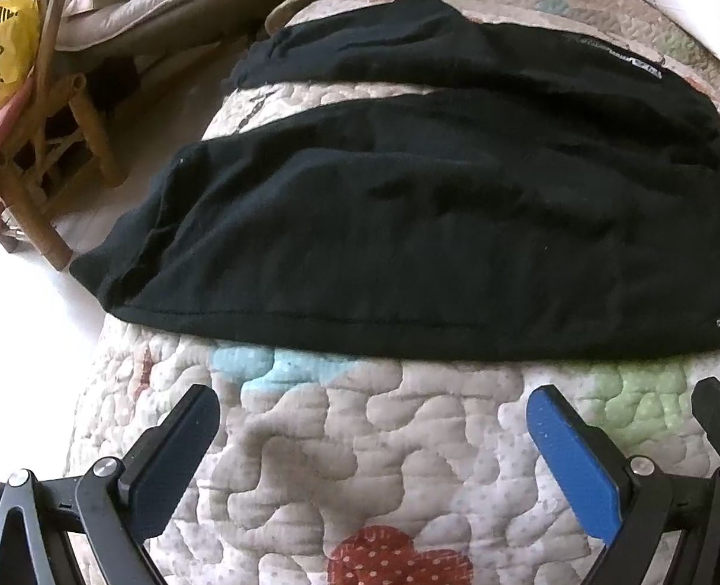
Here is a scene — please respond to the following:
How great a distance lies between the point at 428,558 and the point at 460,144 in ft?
0.618

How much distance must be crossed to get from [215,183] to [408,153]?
0.337ft

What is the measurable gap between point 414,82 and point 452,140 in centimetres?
7.4

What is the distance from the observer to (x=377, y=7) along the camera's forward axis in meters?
0.284

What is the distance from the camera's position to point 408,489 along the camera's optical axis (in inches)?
4.19

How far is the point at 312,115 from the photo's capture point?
19.3cm

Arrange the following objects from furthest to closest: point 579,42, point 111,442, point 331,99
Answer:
point 579,42, point 331,99, point 111,442

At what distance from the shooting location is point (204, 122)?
831mm

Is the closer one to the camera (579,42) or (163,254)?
(163,254)

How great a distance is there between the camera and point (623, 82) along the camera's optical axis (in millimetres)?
236

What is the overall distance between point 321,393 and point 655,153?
0.290m

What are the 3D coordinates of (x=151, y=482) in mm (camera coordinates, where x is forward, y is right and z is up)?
(67, -49, -45)

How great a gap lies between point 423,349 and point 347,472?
0.051 m

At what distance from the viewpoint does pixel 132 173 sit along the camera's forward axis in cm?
74.3

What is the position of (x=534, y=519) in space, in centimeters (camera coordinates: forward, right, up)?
(9.7, 5.9, -7.9)

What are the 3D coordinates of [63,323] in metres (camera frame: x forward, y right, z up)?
(0.536, -0.580, -0.066)

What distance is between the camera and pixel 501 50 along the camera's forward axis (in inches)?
9.80

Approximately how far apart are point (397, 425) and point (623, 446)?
92mm

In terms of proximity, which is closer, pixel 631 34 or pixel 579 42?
pixel 579 42

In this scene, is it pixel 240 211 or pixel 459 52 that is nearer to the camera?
pixel 240 211

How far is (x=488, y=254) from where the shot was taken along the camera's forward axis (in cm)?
14.8

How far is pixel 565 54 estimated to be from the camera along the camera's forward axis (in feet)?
0.844

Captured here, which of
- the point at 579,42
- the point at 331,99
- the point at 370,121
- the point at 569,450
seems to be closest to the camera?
the point at 569,450
